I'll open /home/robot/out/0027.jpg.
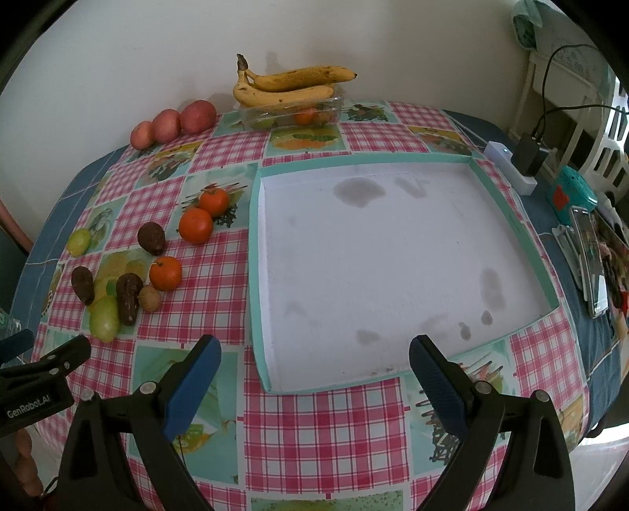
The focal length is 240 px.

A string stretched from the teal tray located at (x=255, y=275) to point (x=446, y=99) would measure 60.0cm.
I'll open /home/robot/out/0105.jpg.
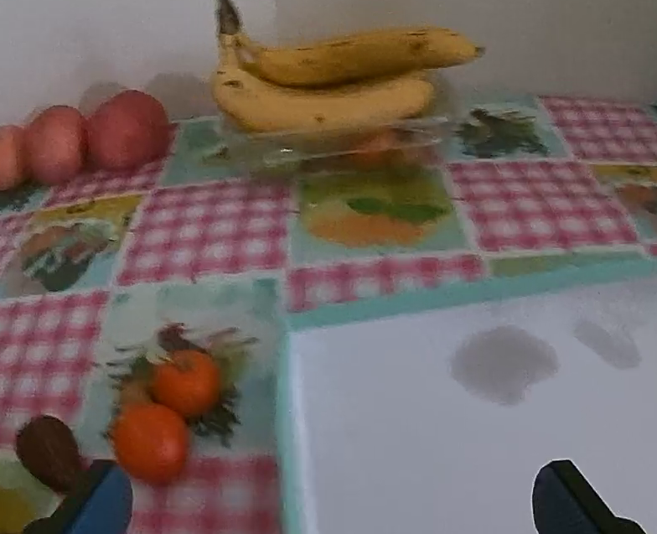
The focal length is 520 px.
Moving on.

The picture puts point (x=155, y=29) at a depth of 47.0cm.
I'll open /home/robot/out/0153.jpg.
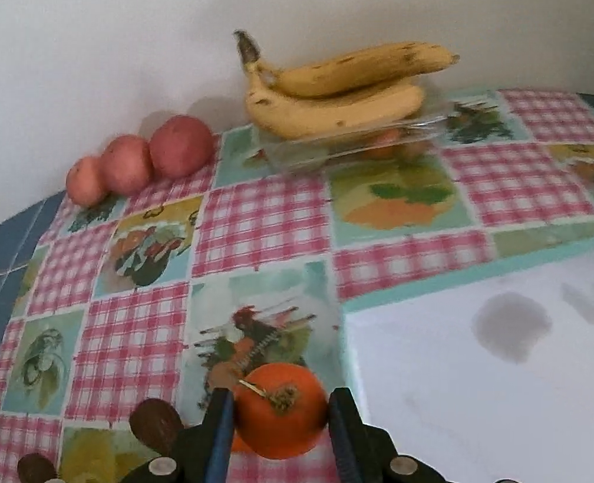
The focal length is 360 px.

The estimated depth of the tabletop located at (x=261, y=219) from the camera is 33.0cm.
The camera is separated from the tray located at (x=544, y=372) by 18.2cm.
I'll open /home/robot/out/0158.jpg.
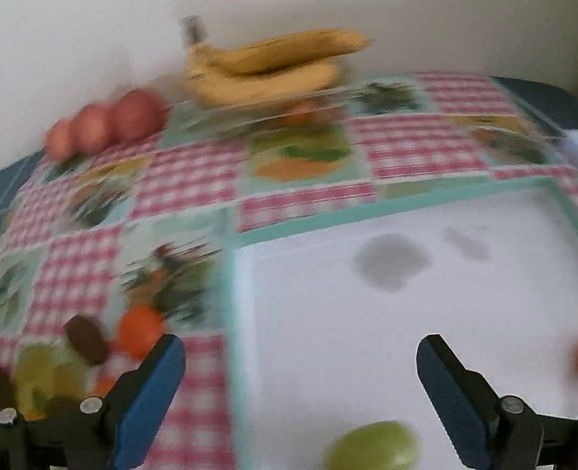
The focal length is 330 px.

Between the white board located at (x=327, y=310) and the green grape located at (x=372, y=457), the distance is 10.7cm.
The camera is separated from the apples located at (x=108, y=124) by 40.7cm.
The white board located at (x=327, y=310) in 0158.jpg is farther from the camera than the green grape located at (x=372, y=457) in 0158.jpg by 8.9cm.
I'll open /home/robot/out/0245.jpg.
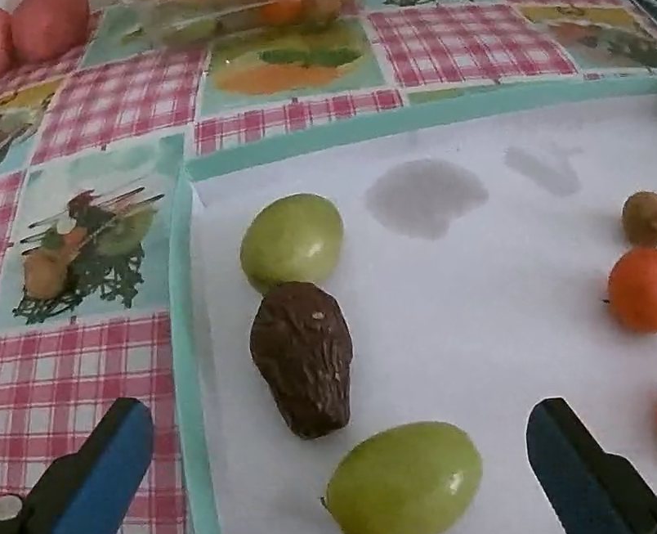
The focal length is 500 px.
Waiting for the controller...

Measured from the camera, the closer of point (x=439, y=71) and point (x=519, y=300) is point (x=519, y=300).
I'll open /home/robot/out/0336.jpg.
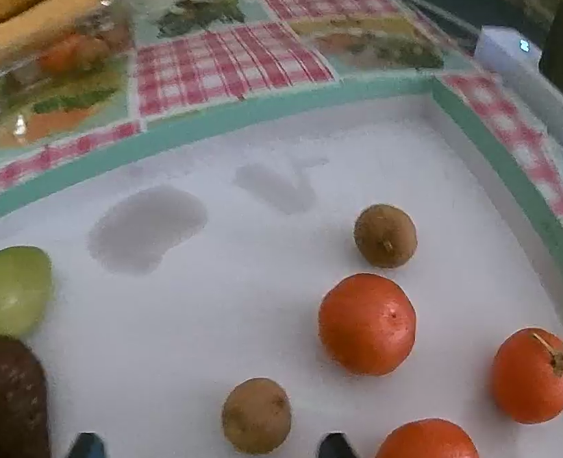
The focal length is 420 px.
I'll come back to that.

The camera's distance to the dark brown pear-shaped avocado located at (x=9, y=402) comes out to 11.9cm.
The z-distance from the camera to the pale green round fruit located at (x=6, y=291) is 14.3cm.
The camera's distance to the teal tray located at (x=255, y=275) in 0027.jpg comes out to 19.2cm.
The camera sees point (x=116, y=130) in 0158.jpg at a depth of 40.0cm.
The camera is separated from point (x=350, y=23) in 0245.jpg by 34.7cm.
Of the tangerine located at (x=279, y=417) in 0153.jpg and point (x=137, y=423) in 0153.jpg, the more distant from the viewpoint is point (x=137, y=423) in 0153.jpg.
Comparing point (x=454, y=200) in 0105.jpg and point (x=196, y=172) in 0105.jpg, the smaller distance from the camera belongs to point (x=454, y=200) in 0105.jpg.
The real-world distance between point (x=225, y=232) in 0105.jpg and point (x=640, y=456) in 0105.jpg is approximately 30.2cm.
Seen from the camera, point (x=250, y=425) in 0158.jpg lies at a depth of 17.7cm.
